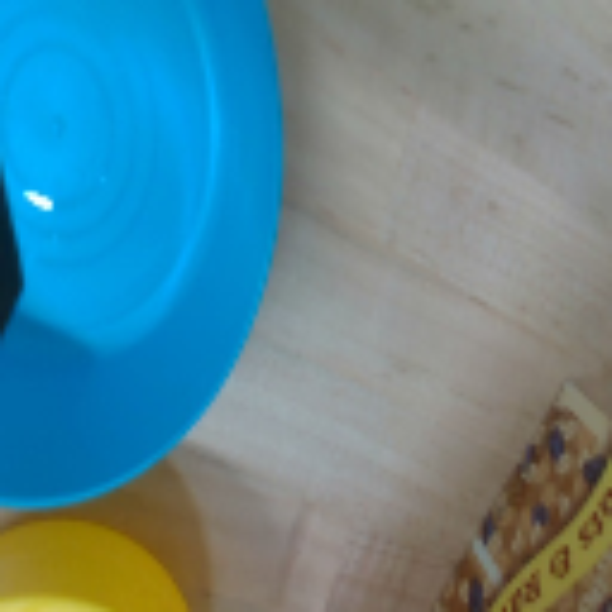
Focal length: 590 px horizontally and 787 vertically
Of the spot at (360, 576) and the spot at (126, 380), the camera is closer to the spot at (126, 380).
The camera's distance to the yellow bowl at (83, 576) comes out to 0.189 metres.
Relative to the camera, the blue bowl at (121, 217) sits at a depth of 0.185 metres.
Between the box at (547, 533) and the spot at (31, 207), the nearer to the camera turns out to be the spot at (31, 207).
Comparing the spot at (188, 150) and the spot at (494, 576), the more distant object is the spot at (494, 576).
